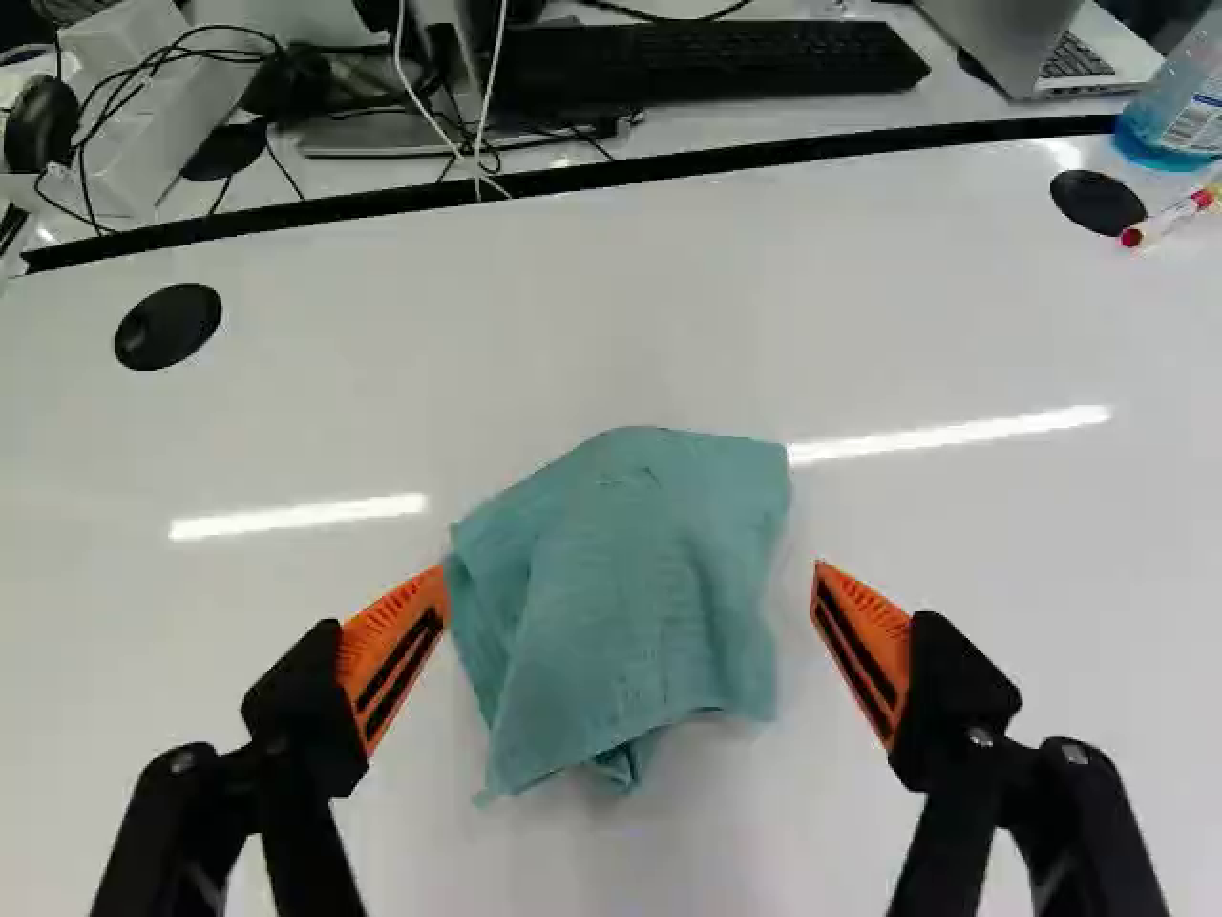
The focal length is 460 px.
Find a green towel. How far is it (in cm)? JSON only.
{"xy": [604, 581], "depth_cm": 23.4}
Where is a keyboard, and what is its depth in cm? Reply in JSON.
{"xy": [554, 67], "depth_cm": 43.2}
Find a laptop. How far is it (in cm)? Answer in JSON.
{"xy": [1045, 48], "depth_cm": 39.9}
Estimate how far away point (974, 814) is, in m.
0.088
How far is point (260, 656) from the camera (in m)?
0.271
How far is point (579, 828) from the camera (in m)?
0.235
